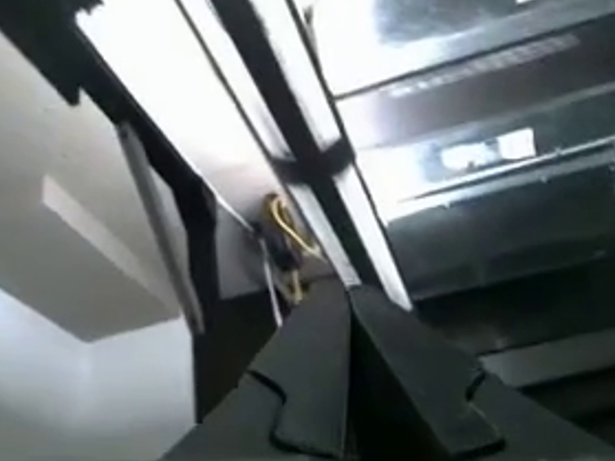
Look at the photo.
> Depth to the spot at (x=292, y=168), please. Measure in m.
~1.93 metres
> is the camera less than 7 metres away from the spot at (x=549, y=380)
True or false?
true
> What depth does the camera see the spot at (x=120, y=95) at (m)?
~0.86 metres
> Tell me if the spot at (x=49, y=309) is beyond 3 metres from the camera. True or false?
true
> From where the camera stands, is the spot at (x=497, y=415) or the spot at (x=371, y=234) closer?
the spot at (x=497, y=415)
